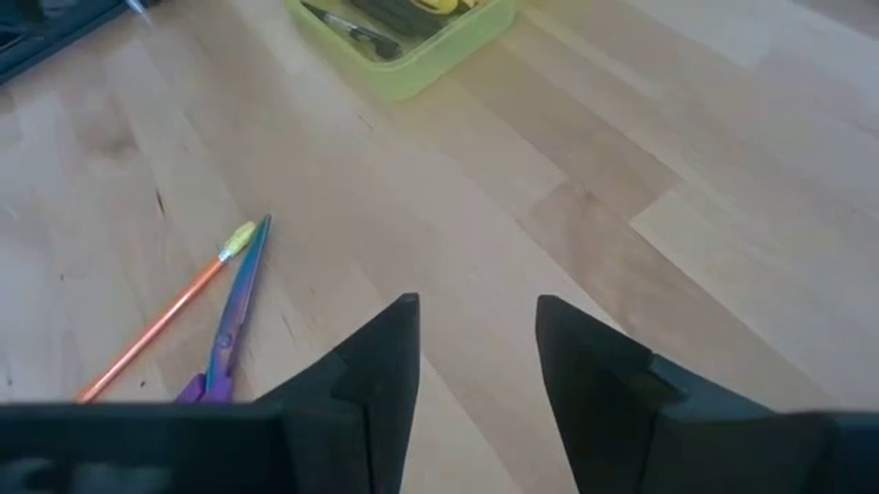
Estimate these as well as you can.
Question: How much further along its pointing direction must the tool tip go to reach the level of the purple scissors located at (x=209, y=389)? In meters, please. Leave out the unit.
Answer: 0.117

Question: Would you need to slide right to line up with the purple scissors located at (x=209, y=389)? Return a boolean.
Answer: False

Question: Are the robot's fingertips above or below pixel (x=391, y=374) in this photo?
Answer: Above

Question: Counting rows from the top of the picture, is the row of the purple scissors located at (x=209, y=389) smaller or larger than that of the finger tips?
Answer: Larger

